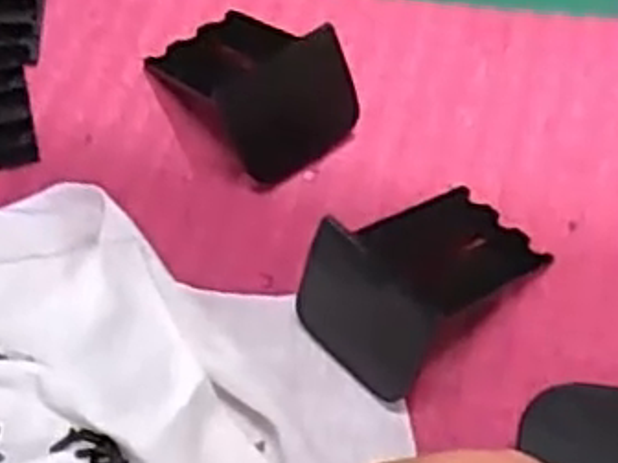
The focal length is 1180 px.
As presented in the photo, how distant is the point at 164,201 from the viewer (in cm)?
32.5

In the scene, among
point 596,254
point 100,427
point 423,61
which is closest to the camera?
point 100,427

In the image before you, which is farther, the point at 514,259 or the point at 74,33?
the point at 74,33

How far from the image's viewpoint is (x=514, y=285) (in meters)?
0.304

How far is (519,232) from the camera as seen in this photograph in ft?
1.027

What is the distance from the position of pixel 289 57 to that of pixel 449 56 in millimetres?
57

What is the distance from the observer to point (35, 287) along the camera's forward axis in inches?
11.80

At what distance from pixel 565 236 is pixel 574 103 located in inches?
1.78

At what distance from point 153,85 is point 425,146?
8.2cm

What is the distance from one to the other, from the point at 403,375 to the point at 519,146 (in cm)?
8.4

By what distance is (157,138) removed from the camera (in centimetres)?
33.8

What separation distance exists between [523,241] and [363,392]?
0.061 meters

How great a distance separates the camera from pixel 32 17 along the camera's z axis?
1.184 feet

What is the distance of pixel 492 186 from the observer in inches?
12.67

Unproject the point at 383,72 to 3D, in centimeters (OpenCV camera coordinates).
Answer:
(2.2, -4.7, 34.6)

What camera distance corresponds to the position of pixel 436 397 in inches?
11.40

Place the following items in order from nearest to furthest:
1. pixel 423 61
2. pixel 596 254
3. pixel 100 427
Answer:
pixel 100 427 → pixel 596 254 → pixel 423 61

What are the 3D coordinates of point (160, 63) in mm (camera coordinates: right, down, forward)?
(-44, -50, 352)

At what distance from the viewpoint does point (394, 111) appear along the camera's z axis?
0.339 m

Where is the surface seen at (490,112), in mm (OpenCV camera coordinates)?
(52, -34, 336)

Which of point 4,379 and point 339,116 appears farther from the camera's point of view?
point 339,116

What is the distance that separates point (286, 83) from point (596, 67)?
3.65 inches
